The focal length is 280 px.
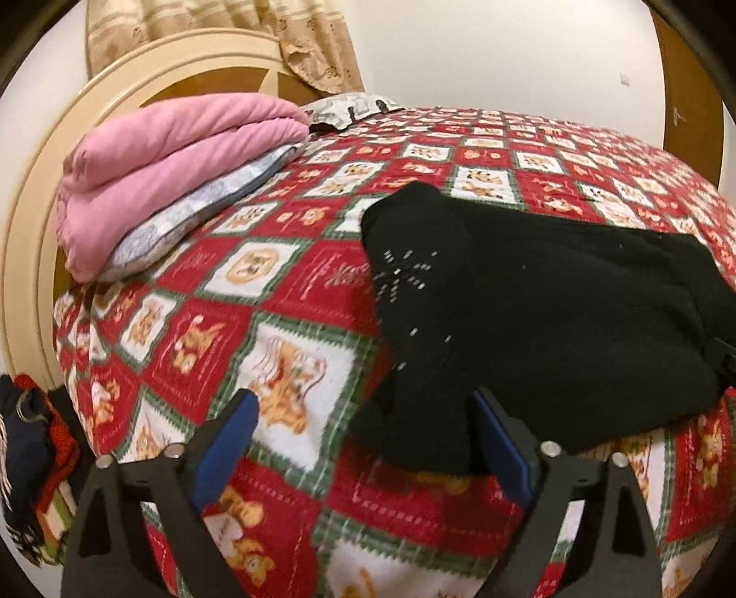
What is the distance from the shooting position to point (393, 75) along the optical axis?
4.959 feet

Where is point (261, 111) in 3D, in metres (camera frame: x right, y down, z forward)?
(-0.196, -0.402, 0.426)

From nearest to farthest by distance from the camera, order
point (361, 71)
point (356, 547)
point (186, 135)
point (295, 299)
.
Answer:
point (356, 547), point (295, 299), point (186, 135), point (361, 71)

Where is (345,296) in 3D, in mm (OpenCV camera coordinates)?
(-10, -12, 194)

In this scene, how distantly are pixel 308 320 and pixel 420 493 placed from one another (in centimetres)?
12.5

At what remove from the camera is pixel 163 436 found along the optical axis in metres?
0.15

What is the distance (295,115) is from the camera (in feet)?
1.70

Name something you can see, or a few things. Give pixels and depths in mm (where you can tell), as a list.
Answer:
- red checked bedspread (285, 285): 216 mm
- grey pillow (193, 215): 340 mm
- round cream headboard (27, 257)
- folded pink blanket (175, 169): 310 mm

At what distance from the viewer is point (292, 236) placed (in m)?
0.27

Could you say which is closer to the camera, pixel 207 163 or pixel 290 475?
pixel 290 475

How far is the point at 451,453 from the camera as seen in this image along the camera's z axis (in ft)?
0.30

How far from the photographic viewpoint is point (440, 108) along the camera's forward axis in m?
1.01

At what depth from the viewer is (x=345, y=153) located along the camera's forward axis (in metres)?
0.49

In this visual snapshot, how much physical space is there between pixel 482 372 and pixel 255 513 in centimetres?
13.2

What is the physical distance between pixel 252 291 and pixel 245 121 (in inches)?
16.28

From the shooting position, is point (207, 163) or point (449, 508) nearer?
point (449, 508)

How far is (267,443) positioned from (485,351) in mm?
118

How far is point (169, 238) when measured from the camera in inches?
12.21
